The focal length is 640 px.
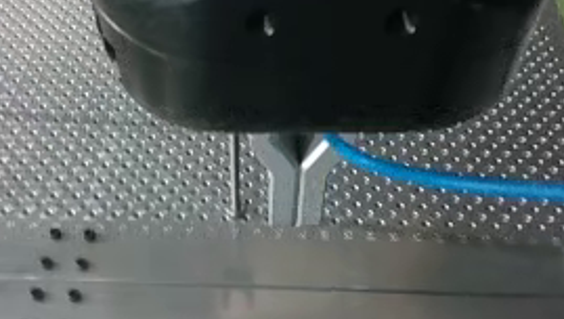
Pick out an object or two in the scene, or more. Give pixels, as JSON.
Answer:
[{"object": "cable", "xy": [474, 183]}]

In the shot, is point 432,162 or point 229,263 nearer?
point 229,263

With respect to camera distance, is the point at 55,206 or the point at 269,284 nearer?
the point at 269,284

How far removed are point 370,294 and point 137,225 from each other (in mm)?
211

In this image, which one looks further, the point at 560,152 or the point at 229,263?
the point at 560,152

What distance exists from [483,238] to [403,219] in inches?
2.72

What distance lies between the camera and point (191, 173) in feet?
1.996

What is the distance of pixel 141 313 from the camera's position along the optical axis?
503mm

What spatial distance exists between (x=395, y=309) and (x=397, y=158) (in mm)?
170

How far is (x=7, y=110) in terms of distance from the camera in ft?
2.164

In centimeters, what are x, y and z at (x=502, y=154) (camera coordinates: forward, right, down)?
(64.3, 21.6, -0.5)

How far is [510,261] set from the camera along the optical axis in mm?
554

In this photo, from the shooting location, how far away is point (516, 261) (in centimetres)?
55.4

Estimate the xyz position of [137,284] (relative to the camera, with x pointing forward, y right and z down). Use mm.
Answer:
(521, -120, 104)

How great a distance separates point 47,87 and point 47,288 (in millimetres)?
261

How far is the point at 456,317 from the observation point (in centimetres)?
51.4

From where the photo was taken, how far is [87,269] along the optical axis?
20.79 inches

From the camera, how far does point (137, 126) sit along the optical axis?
2.130 ft
